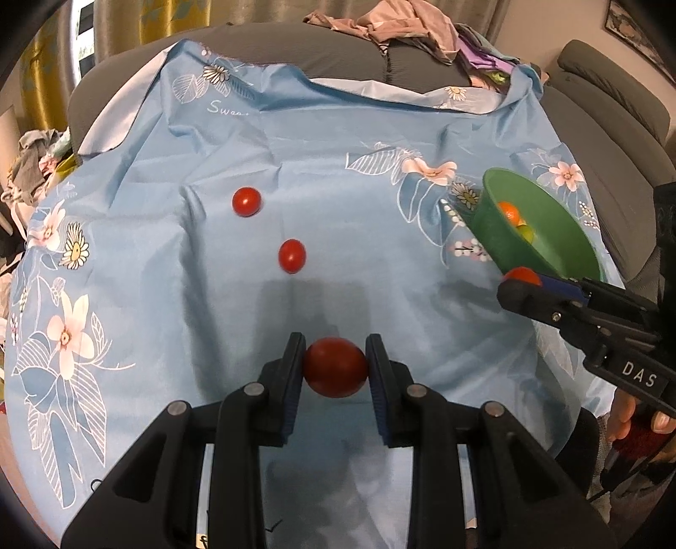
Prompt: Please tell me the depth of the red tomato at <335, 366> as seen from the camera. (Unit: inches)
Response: 3.9 inches

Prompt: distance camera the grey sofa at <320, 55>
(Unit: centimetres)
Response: 40.6 centimetres

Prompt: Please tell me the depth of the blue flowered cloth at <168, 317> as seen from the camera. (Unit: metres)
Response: 0.161 metres

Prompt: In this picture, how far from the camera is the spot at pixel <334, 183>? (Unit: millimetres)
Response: 295 millimetres

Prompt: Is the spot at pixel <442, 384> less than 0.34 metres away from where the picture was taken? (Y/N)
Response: Y

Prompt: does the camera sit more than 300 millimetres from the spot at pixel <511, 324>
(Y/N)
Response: N

